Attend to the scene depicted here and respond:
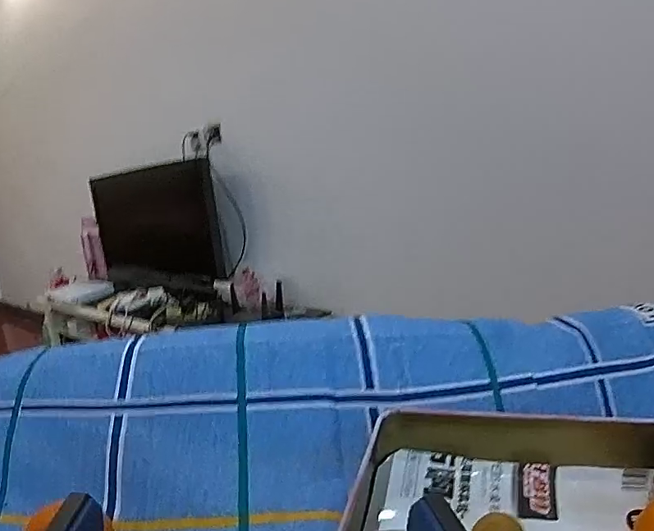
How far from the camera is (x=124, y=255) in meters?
2.054

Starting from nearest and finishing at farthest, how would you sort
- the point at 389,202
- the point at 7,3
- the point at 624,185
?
the point at 624,185 → the point at 389,202 → the point at 7,3

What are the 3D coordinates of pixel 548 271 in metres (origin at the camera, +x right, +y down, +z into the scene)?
(0.565, -0.007, 1.203)

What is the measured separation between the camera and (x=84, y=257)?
235.7 cm

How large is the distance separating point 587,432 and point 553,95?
109.3 centimetres

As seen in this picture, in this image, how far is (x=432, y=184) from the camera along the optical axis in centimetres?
135.3

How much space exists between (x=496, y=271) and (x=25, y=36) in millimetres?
2970

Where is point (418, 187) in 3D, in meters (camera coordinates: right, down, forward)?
(0.255, -0.220, 1.377)

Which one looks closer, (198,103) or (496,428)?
(496,428)

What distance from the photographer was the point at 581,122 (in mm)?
1076

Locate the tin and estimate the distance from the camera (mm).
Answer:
(560, 425), 232 mm

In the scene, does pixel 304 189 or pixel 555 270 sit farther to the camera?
pixel 304 189

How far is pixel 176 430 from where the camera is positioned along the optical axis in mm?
276

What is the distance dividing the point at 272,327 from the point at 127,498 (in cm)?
14.7

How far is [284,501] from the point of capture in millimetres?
241

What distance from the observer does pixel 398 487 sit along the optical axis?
0.244 meters

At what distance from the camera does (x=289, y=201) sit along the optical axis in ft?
5.423

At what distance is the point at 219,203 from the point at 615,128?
1.337 metres
